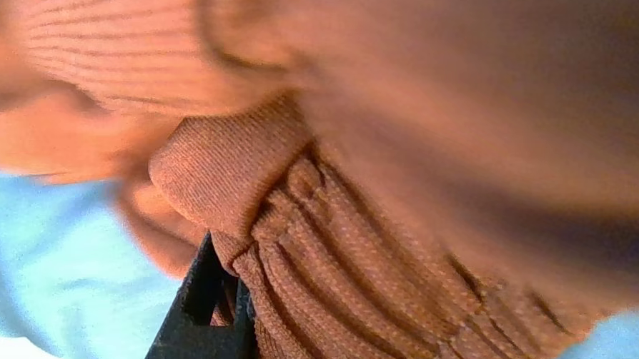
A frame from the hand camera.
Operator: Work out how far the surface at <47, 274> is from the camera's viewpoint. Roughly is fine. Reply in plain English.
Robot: Somewhere near 32cm.
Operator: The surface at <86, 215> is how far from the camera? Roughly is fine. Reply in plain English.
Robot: The depth is 30cm.
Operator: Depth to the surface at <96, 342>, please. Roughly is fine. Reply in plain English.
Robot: Approximately 34cm.
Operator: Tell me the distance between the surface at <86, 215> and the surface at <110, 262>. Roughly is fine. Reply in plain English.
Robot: They're about 4cm apart.
